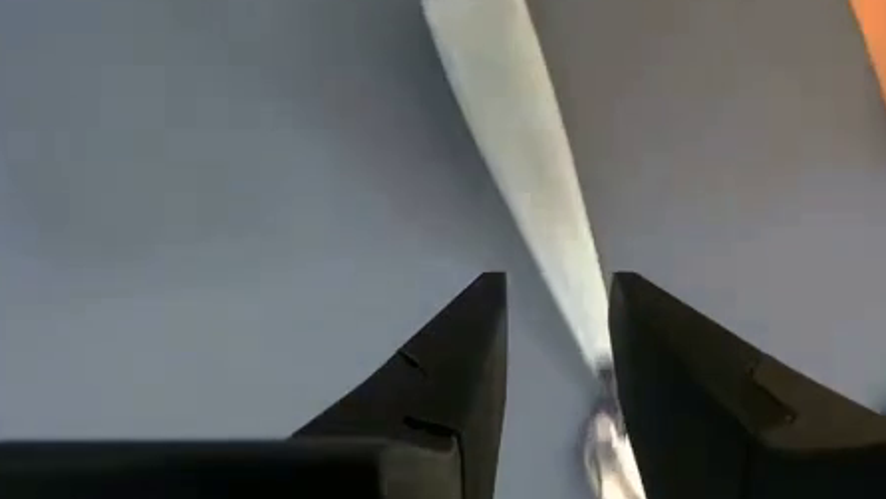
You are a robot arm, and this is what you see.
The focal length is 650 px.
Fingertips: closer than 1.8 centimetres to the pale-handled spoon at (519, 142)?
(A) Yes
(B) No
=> (B) No
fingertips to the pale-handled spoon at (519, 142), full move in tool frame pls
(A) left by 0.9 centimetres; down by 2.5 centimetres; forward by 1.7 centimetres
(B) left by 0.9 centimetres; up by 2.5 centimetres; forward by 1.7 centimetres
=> (B) left by 0.9 centimetres; up by 2.5 centimetres; forward by 1.7 centimetres
